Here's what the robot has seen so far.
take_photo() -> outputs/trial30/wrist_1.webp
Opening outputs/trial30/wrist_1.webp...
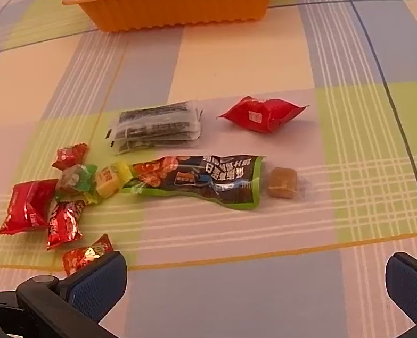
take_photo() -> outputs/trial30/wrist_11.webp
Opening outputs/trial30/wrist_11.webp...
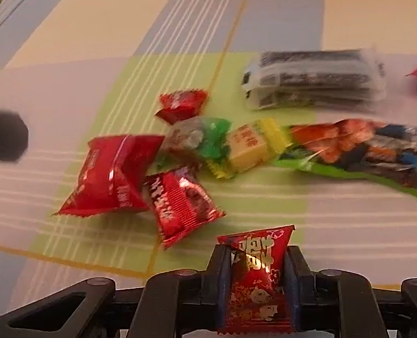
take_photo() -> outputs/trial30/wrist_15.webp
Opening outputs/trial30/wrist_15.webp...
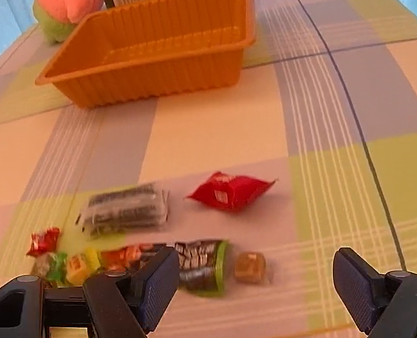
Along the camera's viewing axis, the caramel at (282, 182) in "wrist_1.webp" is 12 inches out.
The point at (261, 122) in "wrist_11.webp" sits 9 inches from the camera.
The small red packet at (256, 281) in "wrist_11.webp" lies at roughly 5 inches from the camera.
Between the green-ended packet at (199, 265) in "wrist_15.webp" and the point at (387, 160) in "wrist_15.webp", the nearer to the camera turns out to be the green-ended packet at (199, 265) in "wrist_15.webp".
